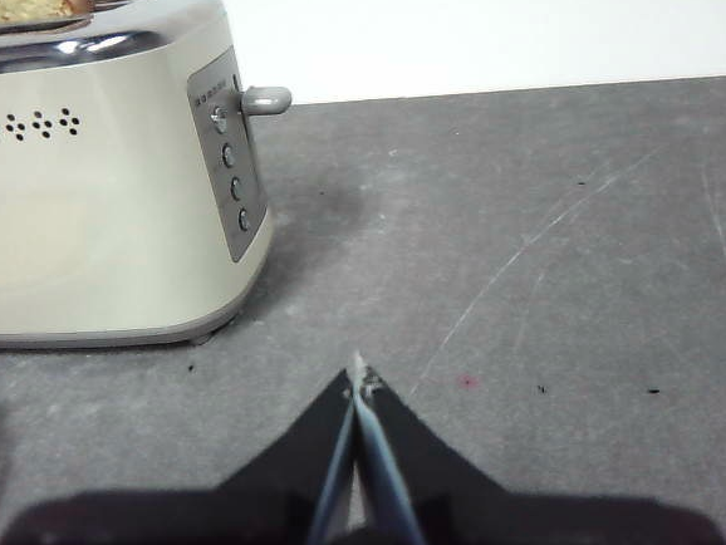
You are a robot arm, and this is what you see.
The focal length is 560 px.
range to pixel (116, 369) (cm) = 34.0
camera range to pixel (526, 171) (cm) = 52.2
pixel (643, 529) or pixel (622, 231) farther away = pixel (622, 231)
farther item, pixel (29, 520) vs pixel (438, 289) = pixel (438, 289)
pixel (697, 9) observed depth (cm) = 65.5
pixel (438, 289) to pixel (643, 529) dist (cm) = 32.5
